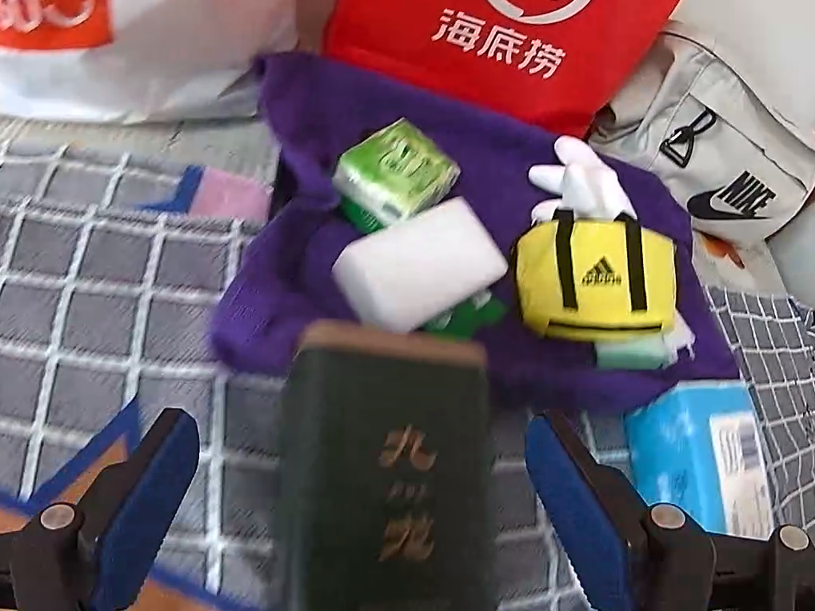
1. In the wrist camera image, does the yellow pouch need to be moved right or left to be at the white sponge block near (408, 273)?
left
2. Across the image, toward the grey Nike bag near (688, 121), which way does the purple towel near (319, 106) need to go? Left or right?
right
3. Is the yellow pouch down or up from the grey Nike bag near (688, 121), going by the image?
down
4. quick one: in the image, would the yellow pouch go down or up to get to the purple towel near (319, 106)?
up
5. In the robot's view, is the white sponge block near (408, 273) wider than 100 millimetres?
Nope
